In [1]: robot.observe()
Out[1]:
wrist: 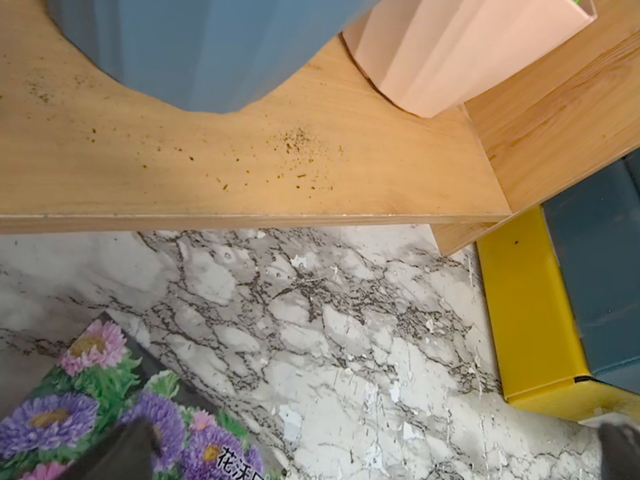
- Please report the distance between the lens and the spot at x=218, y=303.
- about 26.5 cm
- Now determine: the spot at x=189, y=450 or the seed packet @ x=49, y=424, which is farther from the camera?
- the spot at x=189, y=450
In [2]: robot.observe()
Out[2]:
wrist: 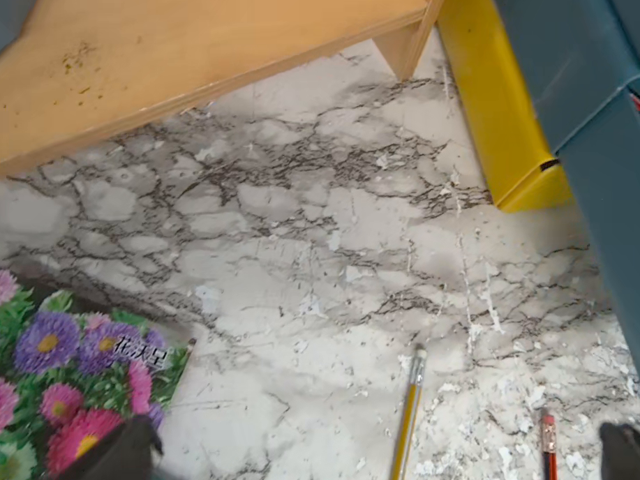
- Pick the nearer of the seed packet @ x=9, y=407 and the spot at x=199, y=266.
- the seed packet @ x=9, y=407
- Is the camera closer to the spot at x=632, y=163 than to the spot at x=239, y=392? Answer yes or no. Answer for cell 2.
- yes
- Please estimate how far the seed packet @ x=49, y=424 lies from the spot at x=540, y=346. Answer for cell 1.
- about 30.9 cm
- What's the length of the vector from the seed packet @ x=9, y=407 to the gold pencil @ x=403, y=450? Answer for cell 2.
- about 19.5 cm
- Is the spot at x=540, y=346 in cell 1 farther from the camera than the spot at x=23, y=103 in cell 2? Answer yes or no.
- yes
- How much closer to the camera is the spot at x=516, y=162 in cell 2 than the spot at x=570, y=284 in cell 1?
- 6.3 cm
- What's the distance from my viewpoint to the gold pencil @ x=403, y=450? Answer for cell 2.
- about 26.9 cm
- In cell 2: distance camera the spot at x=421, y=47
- about 31.9 cm
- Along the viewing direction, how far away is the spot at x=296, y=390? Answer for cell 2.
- about 27.8 cm
